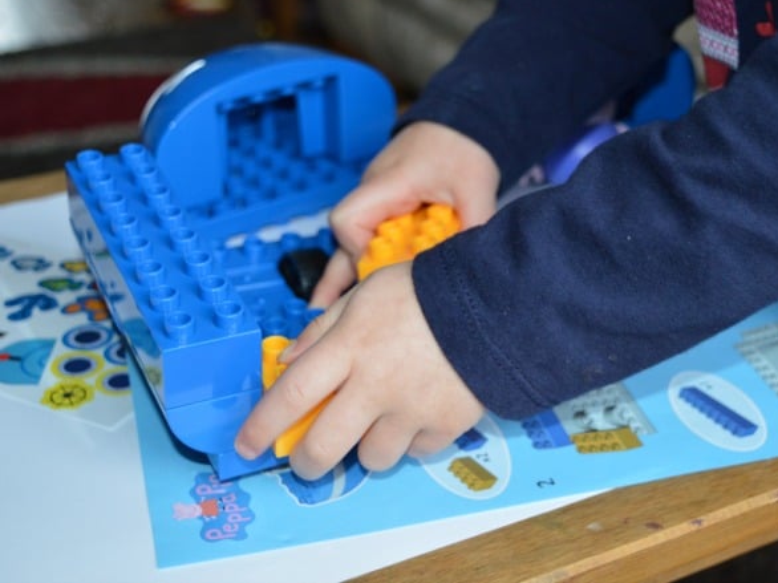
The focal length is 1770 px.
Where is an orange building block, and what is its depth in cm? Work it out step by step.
Location: (270, 380)
Edge pixels: (270, 336), (296, 444)
Apparent span = √((296 − 270)² + (444 − 336)²) = 111 px
Real span ≈ 5.0 cm
Distance from the camera = focal length × real span ÷ apparent span = 1770 × 5.0 ÷ 111 = 79.7 cm
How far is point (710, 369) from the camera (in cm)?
89.0
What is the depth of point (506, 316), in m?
0.772
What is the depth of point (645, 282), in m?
0.770
